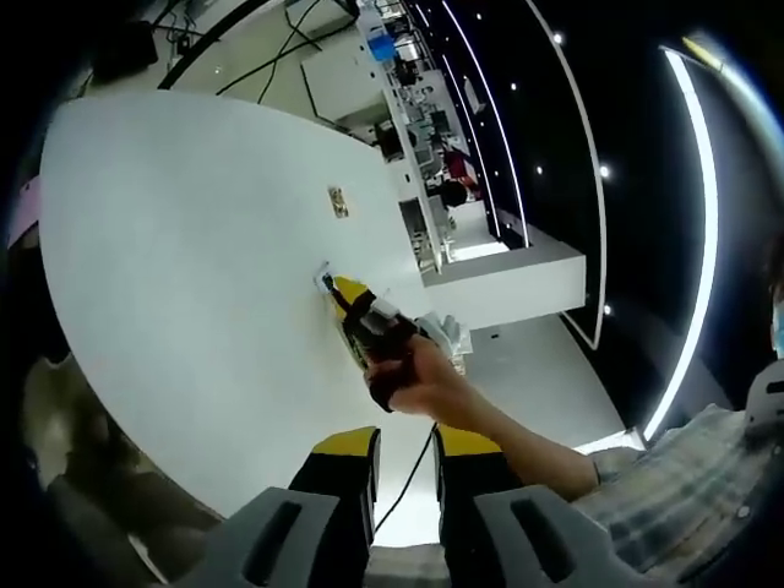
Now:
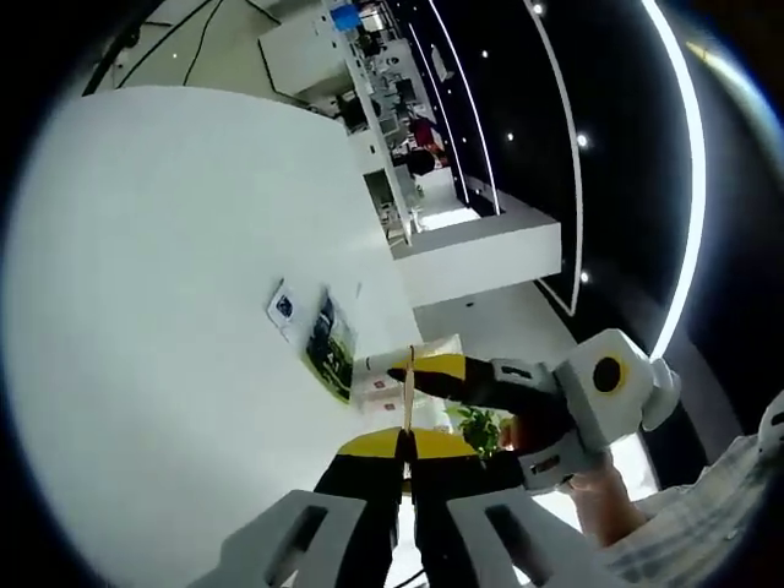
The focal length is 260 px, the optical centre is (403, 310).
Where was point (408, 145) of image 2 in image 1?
[442, 176]
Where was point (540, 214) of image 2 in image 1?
[567, 248]
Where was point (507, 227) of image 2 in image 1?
[535, 259]
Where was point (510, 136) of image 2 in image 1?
[539, 170]
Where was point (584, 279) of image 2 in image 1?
[607, 313]
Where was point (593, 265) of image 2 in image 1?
[616, 299]
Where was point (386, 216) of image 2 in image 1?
[418, 245]
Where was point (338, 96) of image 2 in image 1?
[376, 124]
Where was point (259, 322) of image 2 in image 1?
[307, 285]
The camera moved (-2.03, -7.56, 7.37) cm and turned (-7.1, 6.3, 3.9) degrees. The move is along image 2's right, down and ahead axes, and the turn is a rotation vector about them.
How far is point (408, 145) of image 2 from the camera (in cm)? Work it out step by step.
Same point in image 1: (442, 176)
Lens distortion: too large to triangulate
Depth ≈ 384.1 cm
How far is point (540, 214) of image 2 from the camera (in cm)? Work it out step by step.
Same point in image 1: (567, 248)
Lens distortion: too large to triangulate
Depth ≈ 280.8 cm
